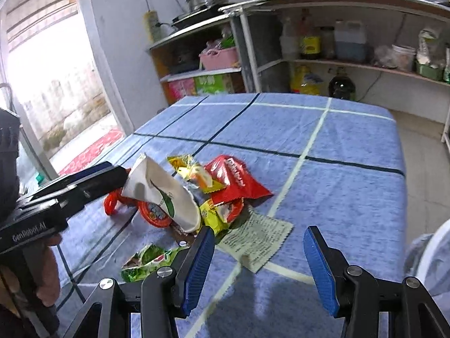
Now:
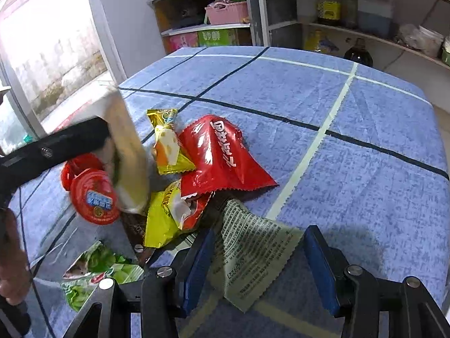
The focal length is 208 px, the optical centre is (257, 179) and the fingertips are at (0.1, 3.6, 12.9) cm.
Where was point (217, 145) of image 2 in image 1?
[231, 174]
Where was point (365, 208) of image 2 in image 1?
[333, 202]
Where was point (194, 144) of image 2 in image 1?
[215, 175]
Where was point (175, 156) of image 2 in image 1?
[210, 182]
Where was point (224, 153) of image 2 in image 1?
[236, 178]
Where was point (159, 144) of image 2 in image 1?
[197, 175]
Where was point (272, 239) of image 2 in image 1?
[273, 229]
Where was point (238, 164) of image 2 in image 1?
[246, 184]
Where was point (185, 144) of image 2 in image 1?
[211, 175]
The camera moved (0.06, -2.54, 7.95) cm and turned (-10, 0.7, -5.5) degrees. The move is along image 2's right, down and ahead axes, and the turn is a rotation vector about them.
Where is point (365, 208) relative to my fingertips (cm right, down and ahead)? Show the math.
Match in image 1: (333, 202)
Lens distortion: too large to triangulate
Estimated depth ~ 13.0 cm
Right of the camera ~ 7.5 cm
Down from the camera ~ 2.0 cm
From the fingertips = (right, down, depth) - fingertips = (7.5, 2.0, 13.0) - (0.1, 3.6, 12.9) = (7.4, -1.6, 0.1) cm
Between the fingers? no
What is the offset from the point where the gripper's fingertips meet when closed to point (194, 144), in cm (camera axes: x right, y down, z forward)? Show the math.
Match in image 1: (215, 175)
Lens distortion: too large to triangulate
Estimated depth ~ 15.0 cm
Right of the camera ~ -4.7 cm
Down from the camera ~ -2.6 cm
From the fingertips = (right, down, depth) - fingertips = (-4.7, -2.6, 15.0) - (0.1, 3.6, 12.9) = (-4.8, -6.2, 2.1) cm
Between the fingers? no
